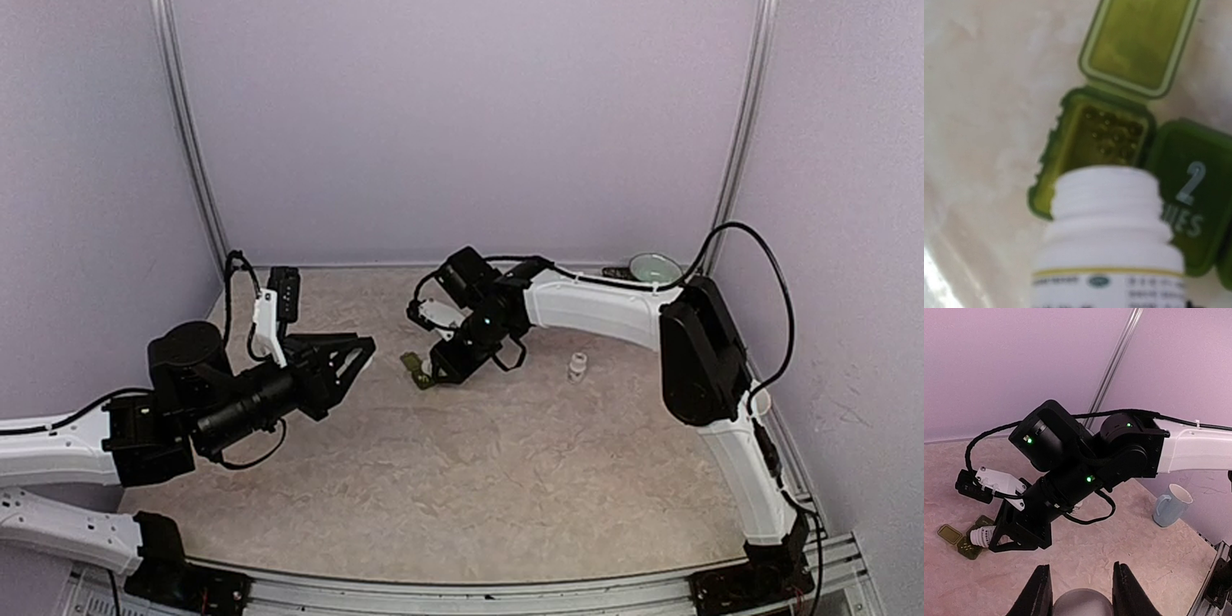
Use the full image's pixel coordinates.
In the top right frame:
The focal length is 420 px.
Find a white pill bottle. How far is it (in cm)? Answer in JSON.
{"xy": [1104, 234], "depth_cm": 7.9}
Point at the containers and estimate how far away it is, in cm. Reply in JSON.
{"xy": [1203, 201], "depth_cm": 11.3}
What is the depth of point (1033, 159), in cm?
14.3
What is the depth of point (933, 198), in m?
0.14
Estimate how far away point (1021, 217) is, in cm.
14.2
